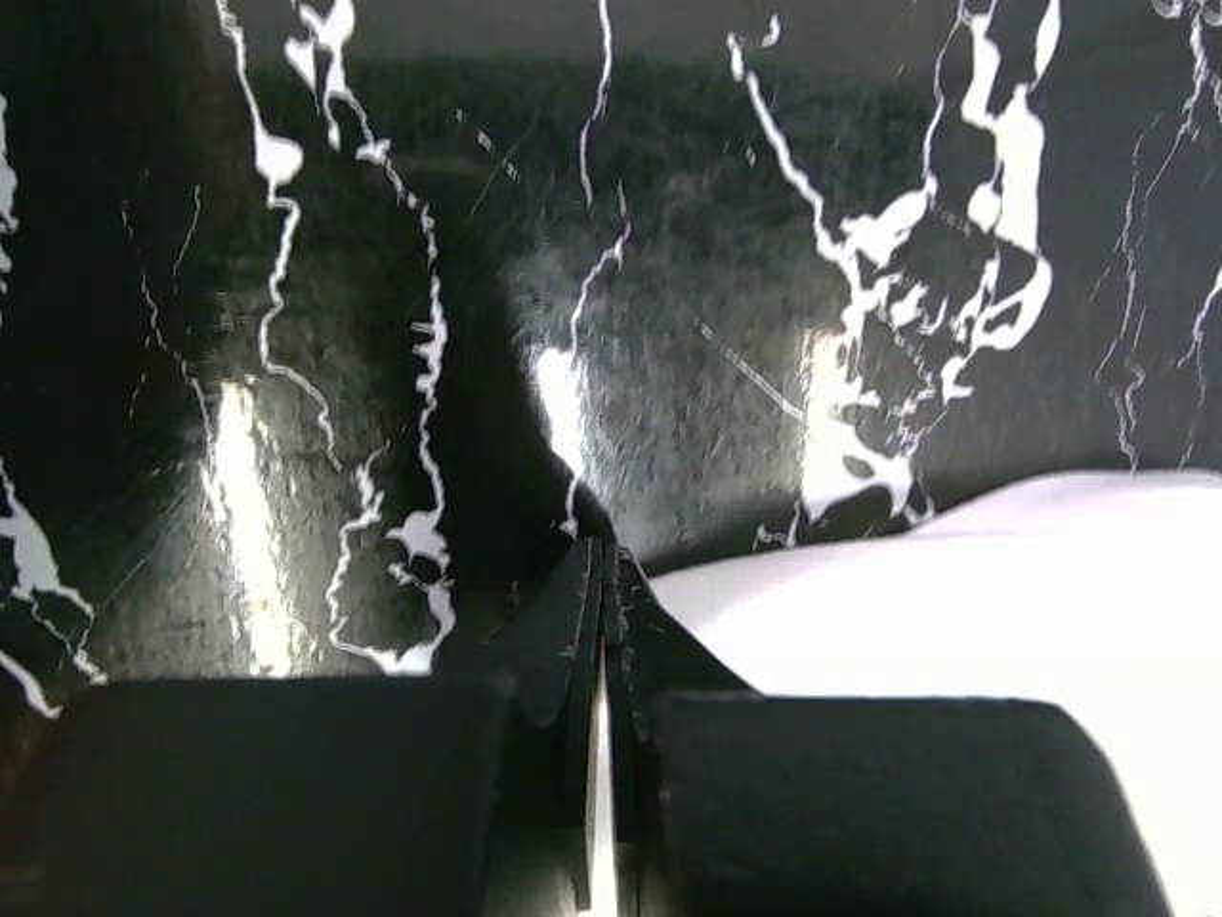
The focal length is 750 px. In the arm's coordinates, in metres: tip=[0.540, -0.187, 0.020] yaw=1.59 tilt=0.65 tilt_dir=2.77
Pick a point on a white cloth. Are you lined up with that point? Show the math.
White cloth: pixel (1066, 591)
Going straight down, the gripper lands at: (604, 562)
Offset right in the picture ≈ 0.106 m
Offset up in the picture ≈ -0.012 m
Picture right, in the arm's axes = (cos(yaw), sin(yaw)) = (cos(1.59), sin(1.59)) = (-0.019, 1.000)
Picture up, in the arm's axes = (-sin(yaw), cos(yaw)) = (-1.000, -0.019)
Move = offset right * picture right + offset up * picture up = 0.106 * (-0.019, 1.000) + (-0.012) * (-1.000, -0.019) = (0.010, 0.106) m
New position = tip + move = (0.540, -0.187) + (0.010, 0.106) = (0.550, -0.081) m
Distance to move = sqrt(0.010^2 + 0.106^2) = 0.106 m
Lined up (within 0.02 m)? 0.106 >= 0.02, so no
